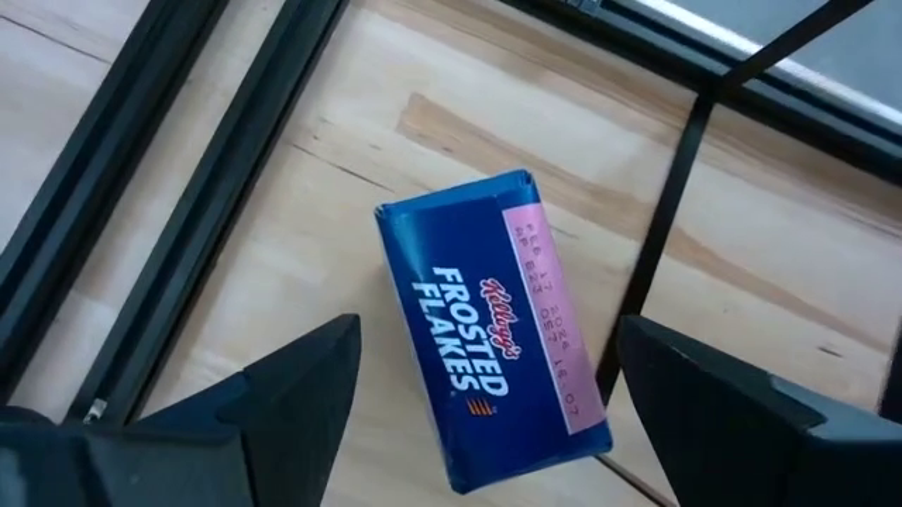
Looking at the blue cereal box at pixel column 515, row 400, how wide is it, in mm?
38
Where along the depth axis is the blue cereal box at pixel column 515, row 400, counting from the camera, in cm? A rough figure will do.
10
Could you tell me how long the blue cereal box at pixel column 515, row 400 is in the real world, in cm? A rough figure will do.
7
